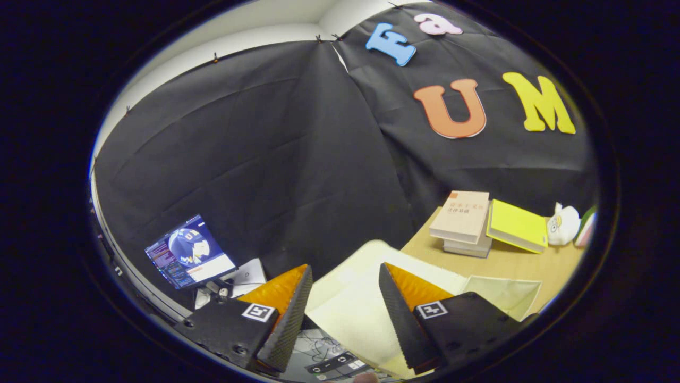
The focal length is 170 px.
What's the distance to the cream-white storage box located at (356, 302) from the camera position in mm? Return JSON. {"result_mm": 407}
What's the distance to the spot at pixel (370, 160) from the camera position in mm? Return JSON. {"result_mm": 916}
What's the distance to the spot at pixel (396, 138) from the camera position in mm? Return JSON. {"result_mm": 870}
What's the distance to the spot at pixel (447, 139) from the camera position in mm? Return JSON. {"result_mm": 654}
